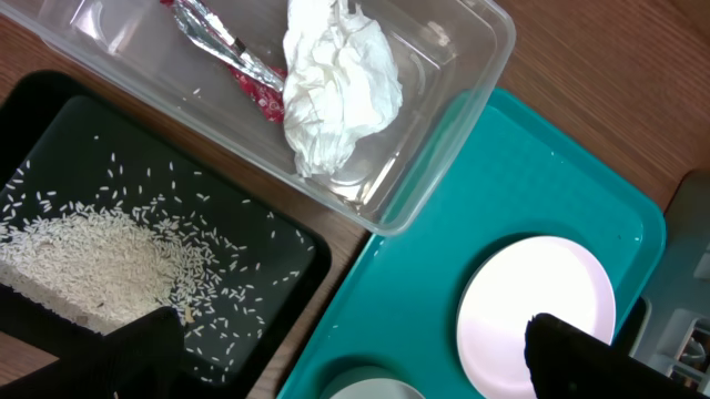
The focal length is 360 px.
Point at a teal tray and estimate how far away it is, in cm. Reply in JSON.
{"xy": [526, 187], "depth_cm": 38.5}
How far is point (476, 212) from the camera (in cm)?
37.6
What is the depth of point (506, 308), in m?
0.382
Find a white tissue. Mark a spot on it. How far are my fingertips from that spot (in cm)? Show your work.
Where the fingertips would meet: pixel (353, 328), depth: about 9.5 cm
White tissue: pixel (344, 88), depth: about 29.5 cm
Forward = object depth - fingertip depth = 29.5 - 9.5 = 20.0 cm
Right of the fingertips: about -0.9 cm
Down from the fingertips: about -12.6 cm
Straight-line distance = sqrt(forward^2 + right^2 + down^2) = sqrt(20.0^2 + (-0.9)^2 + (-12.6)^2) = 23.7 cm
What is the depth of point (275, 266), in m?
0.338
